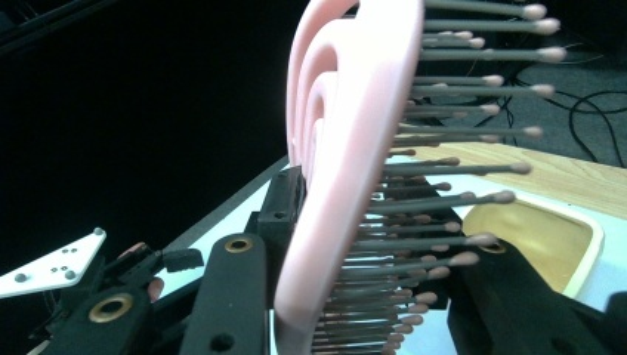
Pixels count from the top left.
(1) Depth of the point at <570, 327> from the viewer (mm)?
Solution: 50
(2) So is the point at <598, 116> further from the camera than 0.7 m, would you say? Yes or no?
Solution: yes
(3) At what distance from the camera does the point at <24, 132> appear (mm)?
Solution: 773
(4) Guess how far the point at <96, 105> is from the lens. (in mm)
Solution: 850
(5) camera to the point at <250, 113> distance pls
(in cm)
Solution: 119.7
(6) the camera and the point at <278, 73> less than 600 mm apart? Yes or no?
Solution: no
